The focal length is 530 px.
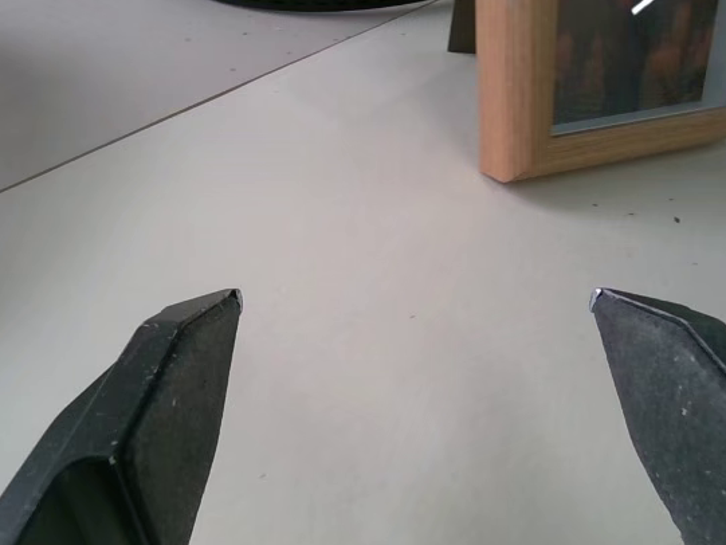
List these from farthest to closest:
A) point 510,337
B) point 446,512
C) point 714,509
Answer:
point 510,337, point 446,512, point 714,509

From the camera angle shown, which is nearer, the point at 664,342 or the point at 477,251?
the point at 664,342

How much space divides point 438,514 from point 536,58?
0.479ft

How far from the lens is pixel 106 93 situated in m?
0.244

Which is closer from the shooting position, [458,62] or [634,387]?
[634,387]

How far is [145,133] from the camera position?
0.226 meters

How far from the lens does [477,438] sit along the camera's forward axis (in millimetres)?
138

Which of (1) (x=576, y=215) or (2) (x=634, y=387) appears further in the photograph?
(1) (x=576, y=215)

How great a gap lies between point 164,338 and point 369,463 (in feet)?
0.250

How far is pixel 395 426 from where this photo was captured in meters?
0.140

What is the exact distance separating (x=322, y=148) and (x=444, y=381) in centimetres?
11.5

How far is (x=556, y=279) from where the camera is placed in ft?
0.578

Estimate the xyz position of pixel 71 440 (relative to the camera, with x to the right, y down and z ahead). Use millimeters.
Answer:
(-34, 20, 62)

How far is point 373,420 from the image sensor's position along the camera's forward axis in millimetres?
141

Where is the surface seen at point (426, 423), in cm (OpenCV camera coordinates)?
(1.7, 4.1, 14.1)

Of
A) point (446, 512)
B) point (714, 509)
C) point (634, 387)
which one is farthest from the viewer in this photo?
point (446, 512)

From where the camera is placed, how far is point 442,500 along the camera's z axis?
0.418 feet

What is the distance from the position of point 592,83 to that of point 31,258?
0.210 metres

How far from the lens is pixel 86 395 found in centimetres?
6.9

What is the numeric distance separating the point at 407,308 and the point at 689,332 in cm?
9.9

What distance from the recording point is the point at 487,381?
5.96 inches

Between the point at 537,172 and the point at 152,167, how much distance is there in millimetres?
151

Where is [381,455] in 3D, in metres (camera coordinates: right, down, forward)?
(0.005, 0.047, 0.134)
